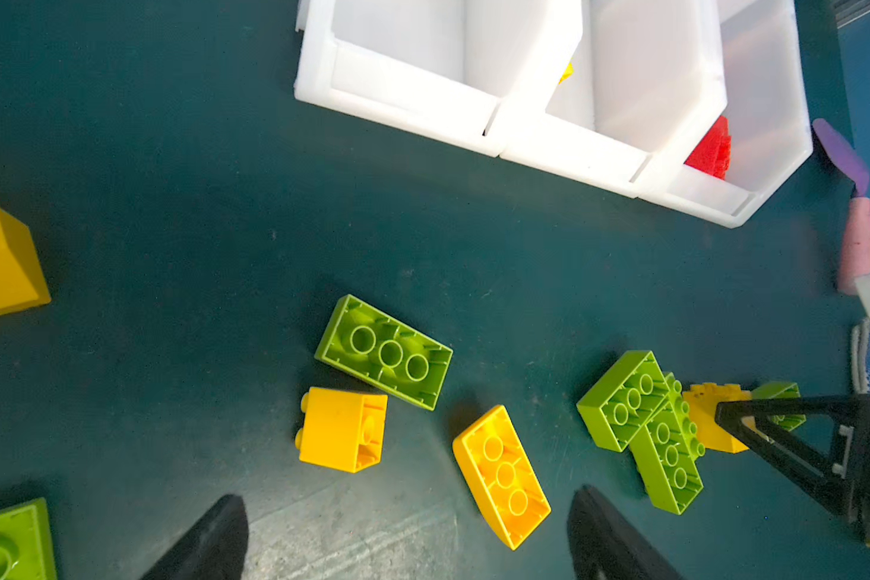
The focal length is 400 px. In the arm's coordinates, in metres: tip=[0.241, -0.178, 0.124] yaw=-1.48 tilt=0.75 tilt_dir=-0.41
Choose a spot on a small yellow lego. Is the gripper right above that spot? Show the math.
Small yellow lego: pixel (343, 429)
Where the gripper would land: (307, 437)
Gap right in the image ~ 0.013 m
Gap up in the image ~ 0.004 m
Image right, in the arm's axes = (cos(yaw), sin(yaw)) = (cos(-1.48), sin(-1.48)) = (0.091, -0.996)
Image up, in the arm's axes = (-sin(yaw), cos(yaw)) = (0.996, 0.091)
Move = gap right * image right + gap up * image up = 0.013 * (0.091, -0.996) + 0.004 * (0.996, 0.091) = (0.005, -0.013) m
Target = tip + move = (0.241, -0.178) + (0.005, -0.013) = (0.246, -0.191) m
Length of the move = sqrt(0.005**2 + (-0.013)**2) = 0.014 m
Lined up (within 0.02 m)? 0.014 < 0.02, so yes
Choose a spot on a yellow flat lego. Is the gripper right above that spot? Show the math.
Yellow flat lego: pixel (503, 475)
Where the gripper would land: (307, 437)
Gap right in the image ~ 0.110 m
Gap up in the image ~ -0.027 m
Image right, in the arm's axes = (cos(yaw), sin(yaw)) = (cos(-1.48), sin(-1.48)) = (0.091, -0.996)
Image up, in the arm's axes = (-sin(yaw), cos(yaw)) = (0.996, 0.091)
Move = gap right * image right + gap up * image up = 0.110 * (0.091, -0.996) + (-0.027) * (0.996, 0.091) = (-0.017, -0.112) m
Target = tip + move = (0.241, -0.178) + (-0.017, -0.112) = (0.224, -0.290) m
Length of the move = sqrt((-0.017)**2 + (-0.112)**2) = 0.113 m
Lined up (within 0.02 m)? 0.113 >= 0.02, so no
